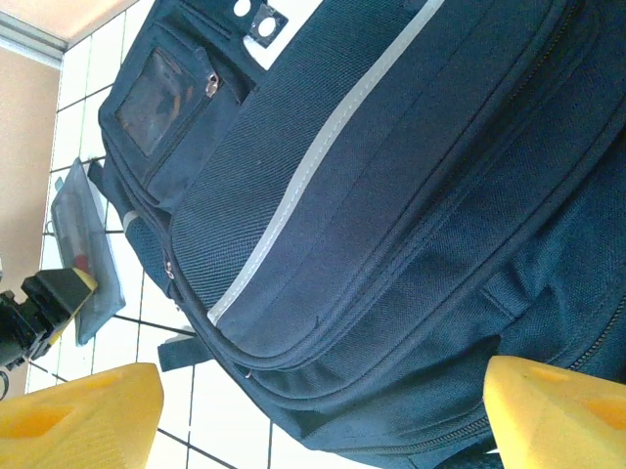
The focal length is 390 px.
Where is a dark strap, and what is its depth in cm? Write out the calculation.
Location: (188, 352)
Edge pixels: (182, 340), (187, 365)
Size in pixels = √((187 − 182)² + (365 − 340)²) = 25 px
Real size ≈ 2.3 cm
Depth = focal length × real size / size in pixels = 390 × 2.3 / 25 = 35.9 cm
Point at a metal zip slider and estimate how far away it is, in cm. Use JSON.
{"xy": [213, 78], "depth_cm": 29.2}
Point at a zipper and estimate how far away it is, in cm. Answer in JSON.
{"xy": [479, 425], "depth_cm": 15.8}
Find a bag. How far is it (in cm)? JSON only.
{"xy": [381, 212], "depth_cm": 16.0}
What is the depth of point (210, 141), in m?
0.28
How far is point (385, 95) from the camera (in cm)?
16.7
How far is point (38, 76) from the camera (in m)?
0.65
